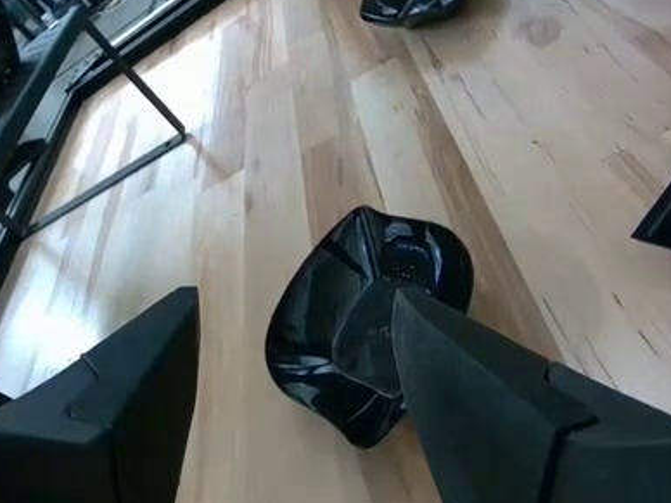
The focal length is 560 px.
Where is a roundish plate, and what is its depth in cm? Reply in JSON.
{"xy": [372, 320], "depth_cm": 21.9}
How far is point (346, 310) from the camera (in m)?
0.229
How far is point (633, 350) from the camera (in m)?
0.180
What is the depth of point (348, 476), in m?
0.210
